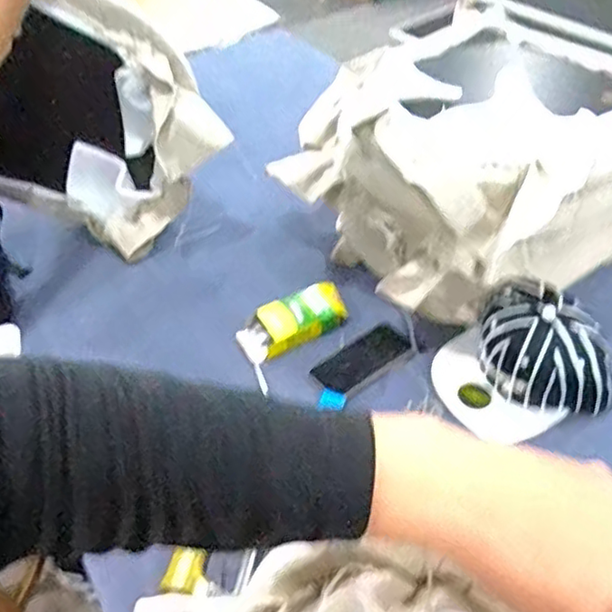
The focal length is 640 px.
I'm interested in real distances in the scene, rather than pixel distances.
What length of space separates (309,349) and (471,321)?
253 millimetres

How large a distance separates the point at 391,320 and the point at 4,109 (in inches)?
28.85

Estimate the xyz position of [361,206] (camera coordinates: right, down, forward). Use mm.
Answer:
(87, -155, 1006)

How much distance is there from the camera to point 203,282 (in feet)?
4.072

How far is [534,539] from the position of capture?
27.9 centimetres

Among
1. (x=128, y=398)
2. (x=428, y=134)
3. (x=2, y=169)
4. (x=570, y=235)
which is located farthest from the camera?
(x=2, y=169)

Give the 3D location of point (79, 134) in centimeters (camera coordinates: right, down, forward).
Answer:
(-41.3, -31.2, 117.4)

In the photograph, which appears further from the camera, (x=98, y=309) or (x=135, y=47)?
(x=98, y=309)

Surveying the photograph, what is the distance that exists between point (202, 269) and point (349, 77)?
1.547ft

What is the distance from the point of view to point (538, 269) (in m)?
0.958

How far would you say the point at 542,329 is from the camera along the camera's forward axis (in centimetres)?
83.2

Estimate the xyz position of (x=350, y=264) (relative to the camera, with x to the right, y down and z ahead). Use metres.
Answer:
(0.079, -0.072, 1.132)

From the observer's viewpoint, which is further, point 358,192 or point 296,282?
point 296,282

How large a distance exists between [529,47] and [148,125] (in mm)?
654

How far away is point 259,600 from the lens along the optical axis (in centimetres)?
40.7

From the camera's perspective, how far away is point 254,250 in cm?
123.4

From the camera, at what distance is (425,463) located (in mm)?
280

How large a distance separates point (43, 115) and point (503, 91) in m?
0.789

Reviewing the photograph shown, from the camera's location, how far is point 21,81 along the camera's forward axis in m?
1.064

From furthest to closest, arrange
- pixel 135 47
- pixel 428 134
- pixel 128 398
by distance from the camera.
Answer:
pixel 135 47
pixel 428 134
pixel 128 398

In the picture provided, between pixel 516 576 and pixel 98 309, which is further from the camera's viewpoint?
pixel 98 309

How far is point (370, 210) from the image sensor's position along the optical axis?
0.994m

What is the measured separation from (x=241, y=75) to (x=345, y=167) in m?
0.748
